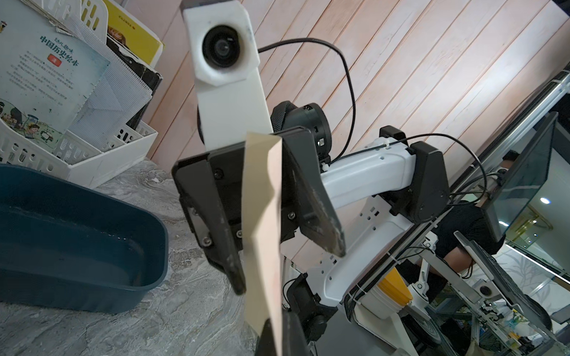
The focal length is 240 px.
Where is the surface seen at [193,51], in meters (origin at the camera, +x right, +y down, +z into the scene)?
(-0.045, -0.058, 0.121)

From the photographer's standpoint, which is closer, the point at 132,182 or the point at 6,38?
the point at 6,38

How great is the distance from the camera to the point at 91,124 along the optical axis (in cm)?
46.3

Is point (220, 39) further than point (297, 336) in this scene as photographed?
Yes

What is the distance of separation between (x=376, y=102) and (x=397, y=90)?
6.1cm

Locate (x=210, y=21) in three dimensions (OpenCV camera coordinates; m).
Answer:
(-0.037, -0.072, 0.123)

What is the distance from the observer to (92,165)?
1.339ft

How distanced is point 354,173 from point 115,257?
1.279ft

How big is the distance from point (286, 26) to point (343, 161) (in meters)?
0.48

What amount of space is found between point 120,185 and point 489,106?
93.1cm

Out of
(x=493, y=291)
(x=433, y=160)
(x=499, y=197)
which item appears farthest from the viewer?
(x=493, y=291)

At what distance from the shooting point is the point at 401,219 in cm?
37.8

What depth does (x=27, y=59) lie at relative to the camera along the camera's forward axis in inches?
13.89

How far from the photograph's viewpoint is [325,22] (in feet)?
2.13

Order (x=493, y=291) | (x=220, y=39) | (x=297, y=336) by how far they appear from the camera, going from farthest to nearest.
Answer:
1. (x=493, y=291)
2. (x=220, y=39)
3. (x=297, y=336)

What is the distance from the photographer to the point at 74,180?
1.249 feet

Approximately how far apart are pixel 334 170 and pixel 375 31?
50.5 centimetres

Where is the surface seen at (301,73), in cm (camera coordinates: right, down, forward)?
(4.4, -26.7, 68.1)

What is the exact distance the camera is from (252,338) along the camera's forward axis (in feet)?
1.47

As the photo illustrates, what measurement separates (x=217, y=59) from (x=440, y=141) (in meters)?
0.72

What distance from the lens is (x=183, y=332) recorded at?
1.214ft

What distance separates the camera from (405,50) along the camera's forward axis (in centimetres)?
64.9

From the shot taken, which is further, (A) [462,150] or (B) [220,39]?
(A) [462,150]
